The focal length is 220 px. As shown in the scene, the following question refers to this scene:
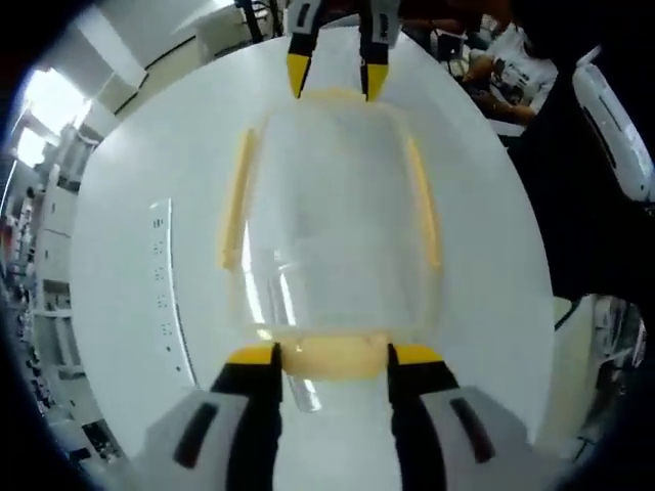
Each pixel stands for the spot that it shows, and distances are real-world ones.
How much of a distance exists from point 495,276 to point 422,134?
0.229 m

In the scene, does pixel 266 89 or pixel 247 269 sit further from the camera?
pixel 266 89

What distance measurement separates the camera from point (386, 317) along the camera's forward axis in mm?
227

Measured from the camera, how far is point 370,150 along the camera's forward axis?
269mm

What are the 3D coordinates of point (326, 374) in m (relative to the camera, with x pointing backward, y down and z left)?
(-0.099, 0.069, 0.002)

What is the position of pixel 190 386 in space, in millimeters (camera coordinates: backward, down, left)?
(-216, 210, 209)

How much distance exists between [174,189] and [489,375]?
0.561 m

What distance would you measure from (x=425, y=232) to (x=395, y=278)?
6.7 centimetres

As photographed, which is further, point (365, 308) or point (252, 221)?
point (252, 221)

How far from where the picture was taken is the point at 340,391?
21.2 cm

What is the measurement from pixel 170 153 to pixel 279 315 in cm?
36.1

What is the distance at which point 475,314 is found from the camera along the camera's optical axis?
219 millimetres

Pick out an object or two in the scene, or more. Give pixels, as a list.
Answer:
- broad white bench (132,184)
- white printed shirt (517,77)

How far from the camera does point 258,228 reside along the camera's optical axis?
0.839 ft

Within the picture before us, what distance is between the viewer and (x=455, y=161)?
0.261 m

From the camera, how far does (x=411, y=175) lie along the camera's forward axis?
258 mm

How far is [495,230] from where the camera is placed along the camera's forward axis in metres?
0.238
